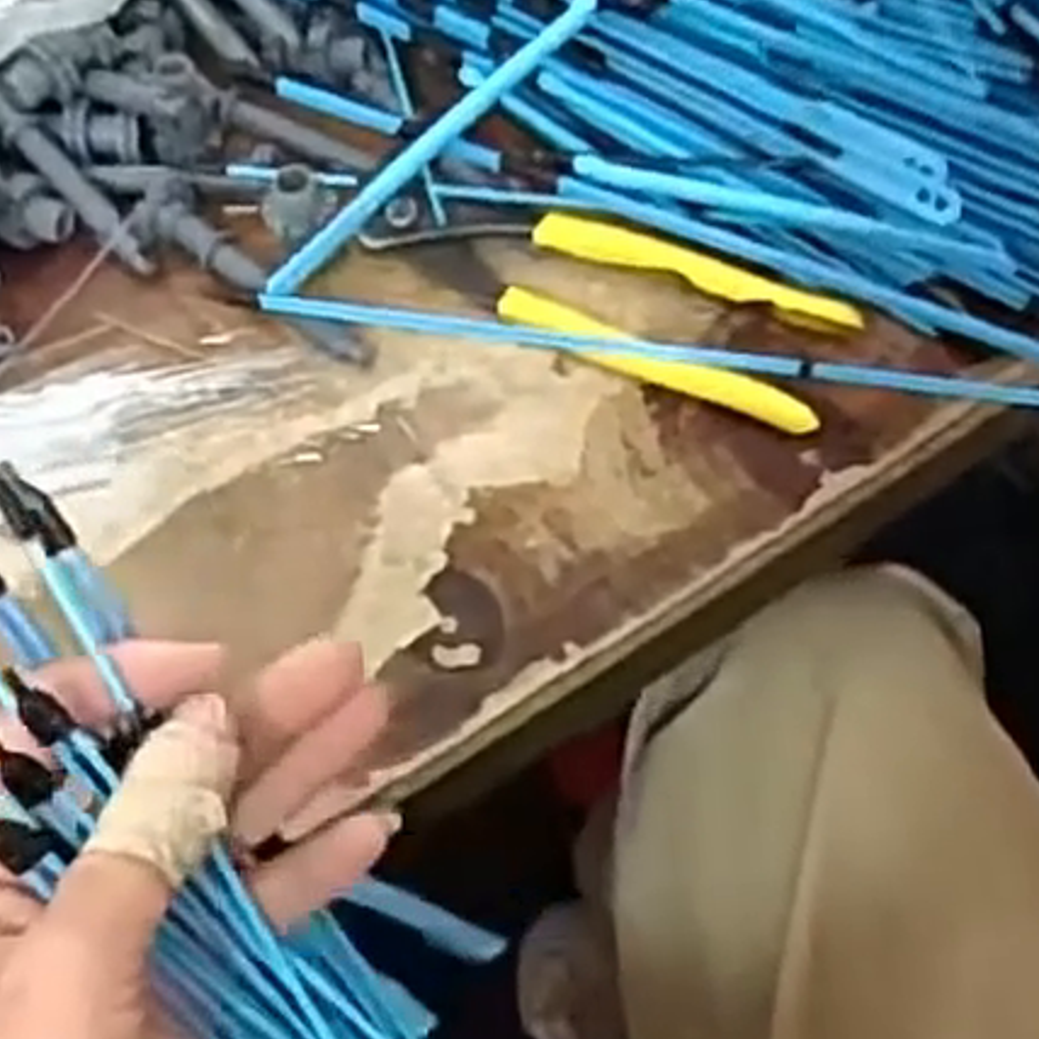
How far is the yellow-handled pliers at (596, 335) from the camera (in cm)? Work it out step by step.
Edge pixels: (404, 251), (808, 399)
Actual size parallel to the image plane ~ 14.0 cm
Size in pixels = sqrt((808 - 404)**2 + (399 - 251)**2) = 430 px
Focal length ~ 1650 px
Depth = focal length * actual size / size in pixels = 1650 * 14.0 / 430 = 53.7 cm
